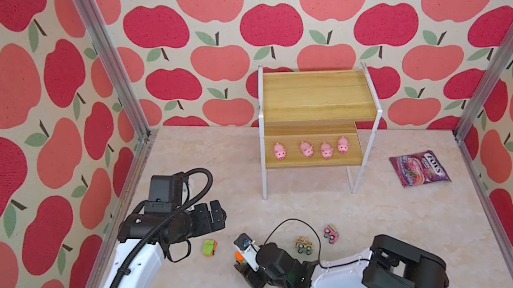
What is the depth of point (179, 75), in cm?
108.8
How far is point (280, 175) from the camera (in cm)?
110.6
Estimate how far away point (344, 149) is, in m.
0.947
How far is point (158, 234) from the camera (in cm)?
53.0
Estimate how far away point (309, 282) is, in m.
0.683
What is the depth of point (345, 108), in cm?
82.4
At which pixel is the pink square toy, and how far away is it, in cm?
(308, 150), 93.4 cm
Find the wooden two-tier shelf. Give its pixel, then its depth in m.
(309, 120), 0.800 m
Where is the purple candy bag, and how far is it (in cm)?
(411, 169), 108.7 cm
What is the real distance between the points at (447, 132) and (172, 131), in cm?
103.1
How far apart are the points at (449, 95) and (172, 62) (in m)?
0.944
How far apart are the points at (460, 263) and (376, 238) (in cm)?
49.1
